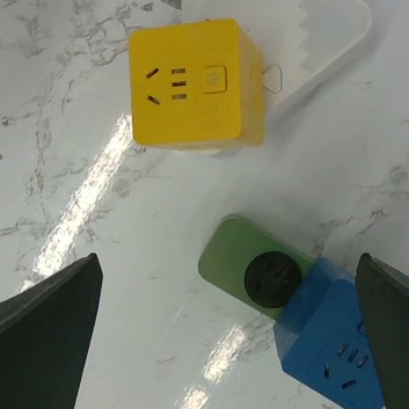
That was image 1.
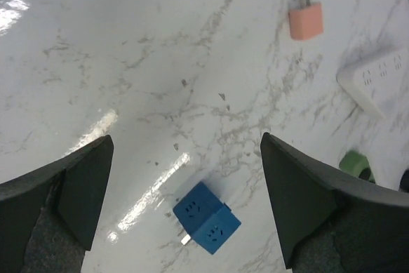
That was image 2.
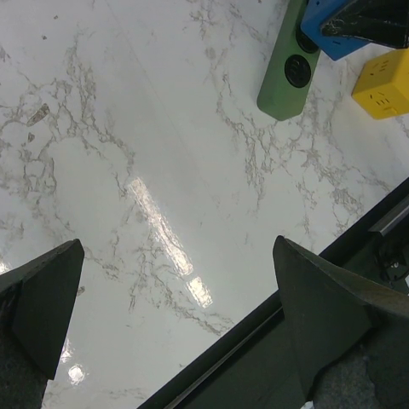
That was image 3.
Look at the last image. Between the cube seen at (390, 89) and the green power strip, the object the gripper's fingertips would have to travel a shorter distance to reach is the green power strip.
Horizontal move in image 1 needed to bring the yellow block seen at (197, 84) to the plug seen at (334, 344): right.
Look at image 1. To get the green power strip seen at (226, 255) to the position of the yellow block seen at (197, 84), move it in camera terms 0.013 m left, 0.092 m up and 0.070 m back.
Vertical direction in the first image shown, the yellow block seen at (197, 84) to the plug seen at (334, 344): down.
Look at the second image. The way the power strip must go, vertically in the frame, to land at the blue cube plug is down.
